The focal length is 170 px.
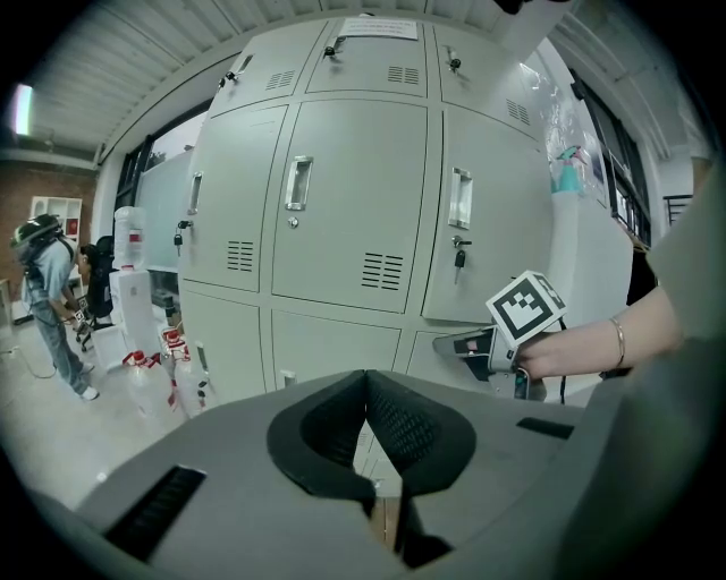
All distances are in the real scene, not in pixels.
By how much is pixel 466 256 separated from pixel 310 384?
30.8 cm

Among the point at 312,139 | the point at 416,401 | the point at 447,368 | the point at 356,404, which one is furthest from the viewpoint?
the point at 447,368

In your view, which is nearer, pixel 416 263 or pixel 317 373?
pixel 416 263

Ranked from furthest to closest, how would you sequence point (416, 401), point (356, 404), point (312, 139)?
point (312, 139) → point (356, 404) → point (416, 401)

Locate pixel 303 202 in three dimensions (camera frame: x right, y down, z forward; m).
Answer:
(-0.111, -0.158, 0.286)

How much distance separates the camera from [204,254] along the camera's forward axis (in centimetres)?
31.2

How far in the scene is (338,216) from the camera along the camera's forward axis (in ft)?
0.94

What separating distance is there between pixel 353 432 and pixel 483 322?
327mm

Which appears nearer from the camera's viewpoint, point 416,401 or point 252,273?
point 416,401

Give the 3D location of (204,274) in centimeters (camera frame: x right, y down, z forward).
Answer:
(-37.8, -3.3, 32.1)

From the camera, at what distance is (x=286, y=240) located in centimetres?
29.9

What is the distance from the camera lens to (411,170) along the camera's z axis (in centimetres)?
26.7

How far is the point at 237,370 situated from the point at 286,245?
358mm

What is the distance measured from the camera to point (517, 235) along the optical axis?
26.9cm

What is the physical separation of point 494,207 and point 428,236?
14.8 cm

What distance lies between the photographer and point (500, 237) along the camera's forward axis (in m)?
0.27

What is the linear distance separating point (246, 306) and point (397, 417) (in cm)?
37.2

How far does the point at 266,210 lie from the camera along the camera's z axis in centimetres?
29.1

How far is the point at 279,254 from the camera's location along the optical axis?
304 millimetres

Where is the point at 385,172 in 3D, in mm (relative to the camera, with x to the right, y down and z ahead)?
(38, -206, 270)

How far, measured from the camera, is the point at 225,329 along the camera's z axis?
1.124ft

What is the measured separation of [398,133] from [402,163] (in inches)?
2.72
